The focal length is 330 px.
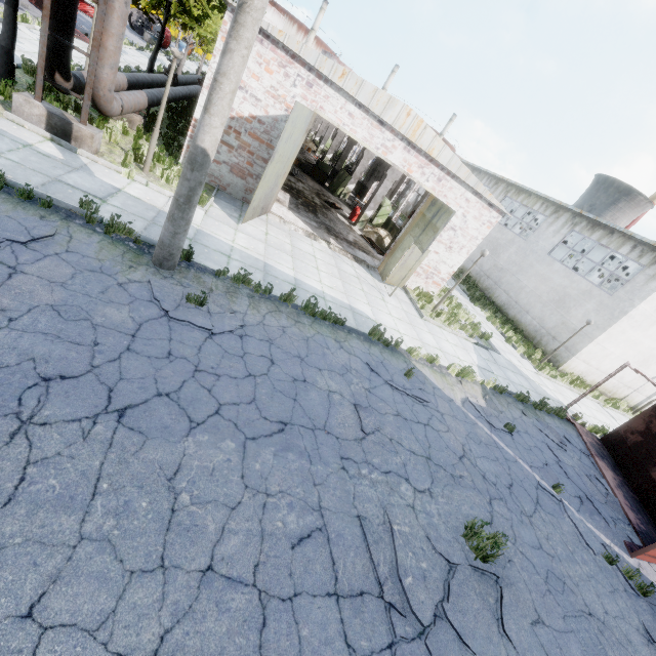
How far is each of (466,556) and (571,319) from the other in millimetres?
19782

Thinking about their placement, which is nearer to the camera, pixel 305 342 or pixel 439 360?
pixel 305 342

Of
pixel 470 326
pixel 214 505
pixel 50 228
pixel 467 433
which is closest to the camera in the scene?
pixel 214 505

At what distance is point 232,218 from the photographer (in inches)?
430

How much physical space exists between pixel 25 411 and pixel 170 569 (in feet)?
7.75

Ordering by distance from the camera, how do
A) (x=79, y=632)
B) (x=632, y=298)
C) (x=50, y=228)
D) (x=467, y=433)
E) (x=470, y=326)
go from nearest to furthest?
(x=79, y=632)
(x=50, y=228)
(x=467, y=433)
(x=470, y=326)
(x=632, y=298)

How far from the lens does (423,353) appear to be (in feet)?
36.0

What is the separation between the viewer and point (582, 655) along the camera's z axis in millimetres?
5172

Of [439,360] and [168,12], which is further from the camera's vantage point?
[168,12]

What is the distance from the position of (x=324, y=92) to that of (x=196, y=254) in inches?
295

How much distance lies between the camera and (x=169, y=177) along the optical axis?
10.3 metres

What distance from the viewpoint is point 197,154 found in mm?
5727

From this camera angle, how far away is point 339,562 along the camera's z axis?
425 cm

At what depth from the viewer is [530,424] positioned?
11.2 m

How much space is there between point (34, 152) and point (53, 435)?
7646 mm

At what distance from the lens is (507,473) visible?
26.5 feet

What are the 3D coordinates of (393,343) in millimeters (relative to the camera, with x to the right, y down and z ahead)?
(2029, 495, 10227)

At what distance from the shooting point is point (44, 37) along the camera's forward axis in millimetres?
7684

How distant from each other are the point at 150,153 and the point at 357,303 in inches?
304

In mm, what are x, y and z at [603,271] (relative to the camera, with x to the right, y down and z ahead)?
(29184, -6032, 34781)

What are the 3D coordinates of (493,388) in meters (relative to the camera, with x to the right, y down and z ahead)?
(5.99, 2.21, 11.88)

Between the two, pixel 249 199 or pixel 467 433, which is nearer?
pixel 467 433

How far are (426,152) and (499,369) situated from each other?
9.32 m
